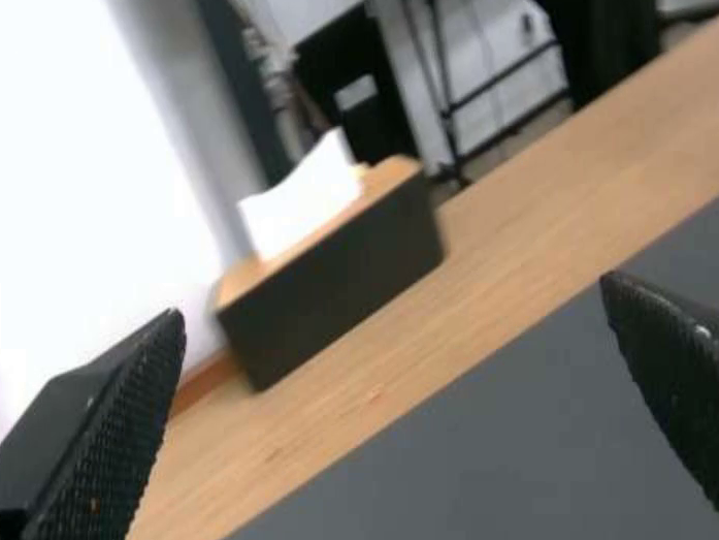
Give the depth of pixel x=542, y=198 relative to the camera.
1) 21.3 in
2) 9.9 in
1
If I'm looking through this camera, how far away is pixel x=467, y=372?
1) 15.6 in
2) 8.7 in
1
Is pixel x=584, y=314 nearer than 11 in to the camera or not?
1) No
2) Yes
1
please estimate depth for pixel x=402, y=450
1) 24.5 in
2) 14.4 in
2
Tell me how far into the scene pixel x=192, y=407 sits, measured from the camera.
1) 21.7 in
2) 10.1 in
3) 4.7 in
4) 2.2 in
1
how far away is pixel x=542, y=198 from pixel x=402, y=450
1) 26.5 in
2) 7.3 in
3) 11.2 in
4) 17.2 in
3
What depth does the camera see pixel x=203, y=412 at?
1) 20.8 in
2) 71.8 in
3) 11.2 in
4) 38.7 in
1
